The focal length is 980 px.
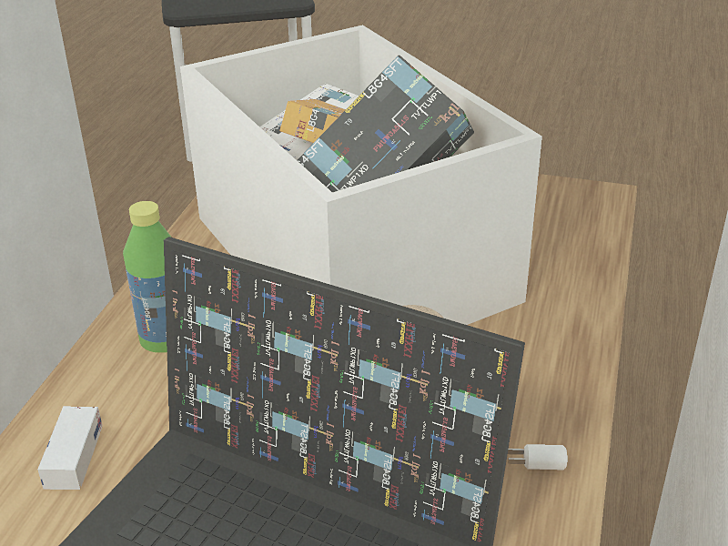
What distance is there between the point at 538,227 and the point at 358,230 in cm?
40.4

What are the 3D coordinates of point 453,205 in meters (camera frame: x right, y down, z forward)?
(0.094, -0.071, 1.027)

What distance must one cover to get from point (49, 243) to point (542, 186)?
0.786 meters

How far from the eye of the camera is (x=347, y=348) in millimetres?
840

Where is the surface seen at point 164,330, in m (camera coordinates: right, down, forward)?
(-0.221, 0.064, 1.085)

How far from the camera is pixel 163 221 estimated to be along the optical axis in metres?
2.753

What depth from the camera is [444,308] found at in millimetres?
1101

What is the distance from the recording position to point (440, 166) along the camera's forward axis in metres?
0.993

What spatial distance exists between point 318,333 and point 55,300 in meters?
0.905

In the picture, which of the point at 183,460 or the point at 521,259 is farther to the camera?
the point at 521,259

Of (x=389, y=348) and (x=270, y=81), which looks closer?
(x=389, y=348)

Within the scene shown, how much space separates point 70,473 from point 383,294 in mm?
360

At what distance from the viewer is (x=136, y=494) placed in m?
0.914

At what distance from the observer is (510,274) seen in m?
1.130

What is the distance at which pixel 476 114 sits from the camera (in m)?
1.116

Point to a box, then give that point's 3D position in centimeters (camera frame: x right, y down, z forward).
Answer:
[388,130], at (2.5, -14.9, 102.9)

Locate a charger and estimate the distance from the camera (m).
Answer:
(540, 457), 0.936 m

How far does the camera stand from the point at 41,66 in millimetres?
1486

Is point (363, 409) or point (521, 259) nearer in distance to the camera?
point (363, 409)

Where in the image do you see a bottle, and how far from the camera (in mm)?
[147, 275], 1040 mm
